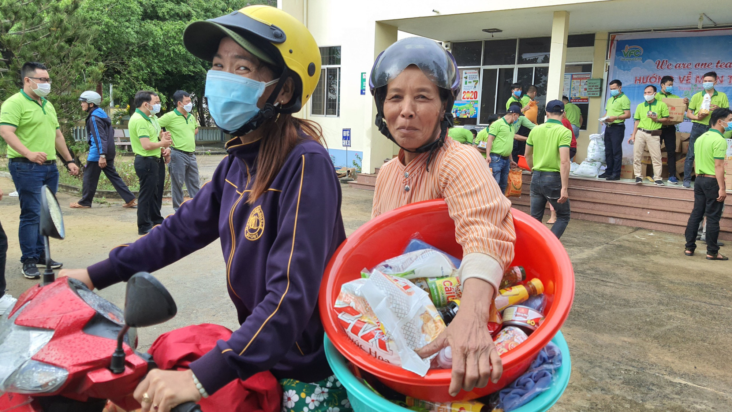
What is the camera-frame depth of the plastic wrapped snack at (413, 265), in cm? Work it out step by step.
Opposite edges: (372, 271), (453, 265)
Physical size parallel to the image plane: about 24.0 cm
Size in pixels = sqrt((453 - 372)^2 + (271 - 265)^2) = 81 px
Focal length: about 500 px
Depth = focal length * physical size / size in pixels = 500 * 24.0 / 81 = 148.1 cm
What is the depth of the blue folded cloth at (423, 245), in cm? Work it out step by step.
Opposite edges: (406, 245), (461, 260)
Physical size parallel to the image plane: about 18.0 cm
Size in pixels = sqrt((461 - 406)^2 + (260 - 245)^2) = 57 px
Depth = focal length * physical size / size in pixels = 500 * 18.0 / 57 = 157.9 cm
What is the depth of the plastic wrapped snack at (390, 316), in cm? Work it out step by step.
Opposite edges: (341, 287), (444, 329)
Physical size parallel to the image plane: about 27.1 cm
Size in pixels = sqrt((444 - 341)^2 + (329 - 287)^2) = 111 px
Depth = focal length * physical size / size in pixels = 500 * 27.1 / 111 = 122.1 cm
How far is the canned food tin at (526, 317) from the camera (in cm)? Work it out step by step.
Opposite edges: (503, 311), (539, 325)
Physical size parallel to the image plane: about 10.8 cm
Size in pixels = sqrt((539 - 503)^2 + (325 - 311)^2) = 39 px
Depth = focal length * physical size / size in pixels = 500 * 10.8 / 39 = 138.5 cm
